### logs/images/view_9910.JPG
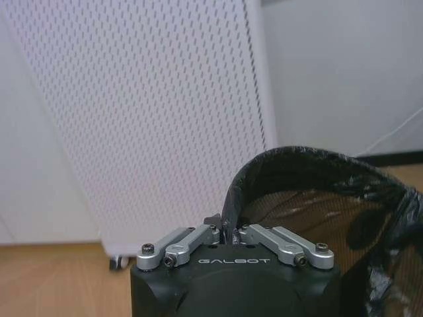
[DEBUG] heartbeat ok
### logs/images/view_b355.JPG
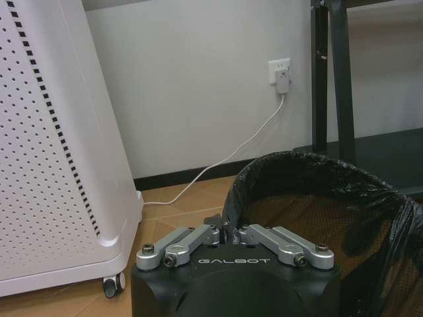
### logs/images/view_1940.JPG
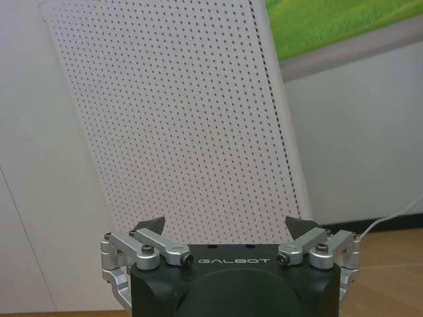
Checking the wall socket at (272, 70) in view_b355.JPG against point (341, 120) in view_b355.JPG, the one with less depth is point (341, 120) in view_b355.JPG.
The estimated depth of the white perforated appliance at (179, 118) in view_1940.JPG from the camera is 0.635 m.
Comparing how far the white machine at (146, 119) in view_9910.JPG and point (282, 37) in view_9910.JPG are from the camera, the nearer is the white machine at (146, 119) in view_9910.JPG.
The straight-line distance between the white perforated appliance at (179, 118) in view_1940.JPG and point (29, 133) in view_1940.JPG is 0.545 m.
